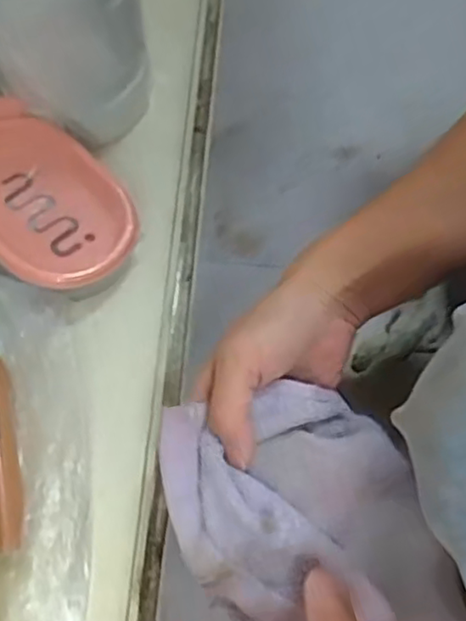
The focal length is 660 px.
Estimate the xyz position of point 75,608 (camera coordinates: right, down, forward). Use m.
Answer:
(-0.092, 0.174, 0.377)

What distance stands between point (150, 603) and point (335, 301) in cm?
22.3

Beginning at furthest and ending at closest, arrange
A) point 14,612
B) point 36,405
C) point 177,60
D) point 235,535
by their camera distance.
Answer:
1. point 177,60
2. point 36,405
3. point 14,612
4. point 235,535

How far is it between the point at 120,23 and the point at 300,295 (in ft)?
0.738

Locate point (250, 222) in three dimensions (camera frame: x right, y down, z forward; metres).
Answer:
(0.017, -0.087, 0.660)

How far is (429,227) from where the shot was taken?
35.6cm

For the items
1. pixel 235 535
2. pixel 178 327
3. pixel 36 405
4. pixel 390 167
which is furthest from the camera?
pixel 390 167

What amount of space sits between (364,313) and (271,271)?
0.895 ft

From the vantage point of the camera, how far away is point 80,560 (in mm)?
380

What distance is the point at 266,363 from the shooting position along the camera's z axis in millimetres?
344

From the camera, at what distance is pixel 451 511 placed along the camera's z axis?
0.740 ft

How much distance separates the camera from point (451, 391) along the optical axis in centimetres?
22.4

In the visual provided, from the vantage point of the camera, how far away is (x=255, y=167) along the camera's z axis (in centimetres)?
68.3

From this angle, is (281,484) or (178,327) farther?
(178,327)

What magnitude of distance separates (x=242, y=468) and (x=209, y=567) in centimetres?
5.0

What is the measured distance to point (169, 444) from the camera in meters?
0.339

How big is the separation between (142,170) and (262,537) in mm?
293

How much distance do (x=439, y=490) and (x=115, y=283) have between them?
0.936 feet

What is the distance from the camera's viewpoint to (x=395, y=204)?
362 mm

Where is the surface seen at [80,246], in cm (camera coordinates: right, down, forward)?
(-10.8, -4.5, 46.0)

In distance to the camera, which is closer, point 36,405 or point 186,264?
point 36,405

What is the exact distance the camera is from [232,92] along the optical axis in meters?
0.675

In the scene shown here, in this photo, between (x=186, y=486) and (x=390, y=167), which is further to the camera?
(x=390, y=167)
